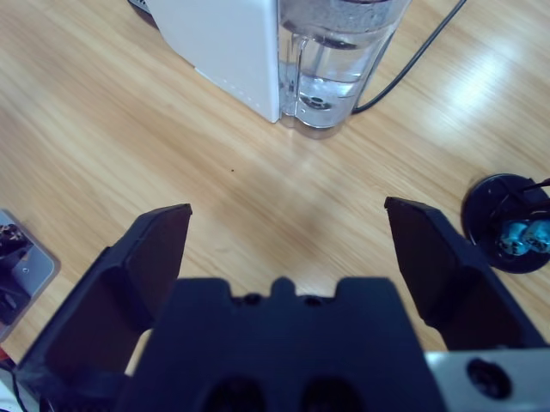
### Give an estimate of the distance between point (251, 146) and point (196, 222). [cm] No need to be exact. Number only.
11

### Can you tell how far point (319, 85) is from the camera? [cm] No need to be exact. Number only.
22

### Estimate depth: point (229, 261). [cm] No need to be exact. Number only.
28

### Of point (366, 286) and point (286, 53), which is a longer way from the camera?
point (286, 53)

